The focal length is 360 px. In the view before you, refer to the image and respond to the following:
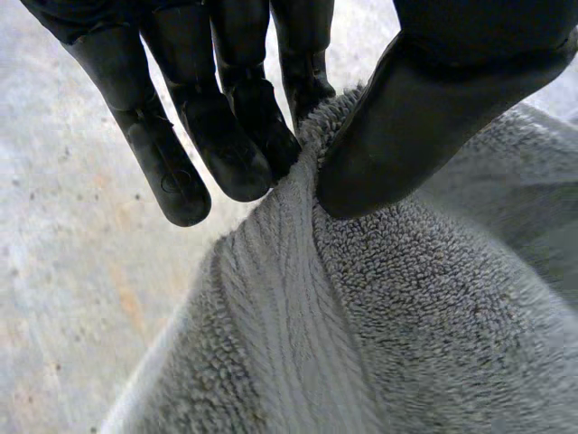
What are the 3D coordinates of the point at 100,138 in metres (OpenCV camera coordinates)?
(-0.331, -0.142, 0.616)

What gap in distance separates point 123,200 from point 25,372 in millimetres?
274

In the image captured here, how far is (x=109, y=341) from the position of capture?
0.500m

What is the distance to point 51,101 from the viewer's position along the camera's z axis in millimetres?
631

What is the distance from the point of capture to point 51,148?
0.599 metres

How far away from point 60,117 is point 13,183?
0.460 feet

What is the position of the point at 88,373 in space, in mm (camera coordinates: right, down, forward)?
(-277, 212, 484)

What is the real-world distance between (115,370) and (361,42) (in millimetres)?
760

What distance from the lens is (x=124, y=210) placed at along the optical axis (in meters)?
0.573

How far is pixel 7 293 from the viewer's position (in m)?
0.512

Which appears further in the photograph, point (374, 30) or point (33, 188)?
point (374, 30)

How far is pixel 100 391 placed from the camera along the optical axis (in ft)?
1.565

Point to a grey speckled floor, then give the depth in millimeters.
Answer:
(64, 271), 532 millimeters

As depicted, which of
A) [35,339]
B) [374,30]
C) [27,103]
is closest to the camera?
[35,339]

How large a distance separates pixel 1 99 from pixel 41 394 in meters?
0.499

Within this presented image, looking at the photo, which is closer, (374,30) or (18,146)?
(18,146)

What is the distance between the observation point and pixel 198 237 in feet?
1.840

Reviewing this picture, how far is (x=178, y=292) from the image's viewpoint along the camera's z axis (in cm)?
52.8
